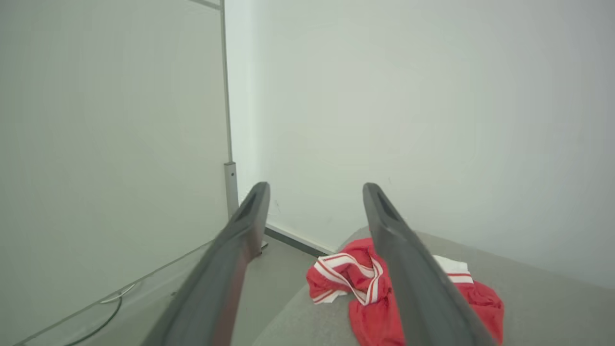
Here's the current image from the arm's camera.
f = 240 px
depth of the garment seen at (355,289)	331 mm
depth of the point at (96,267)	614 mm
depth of the point at (560,60)	451 mm
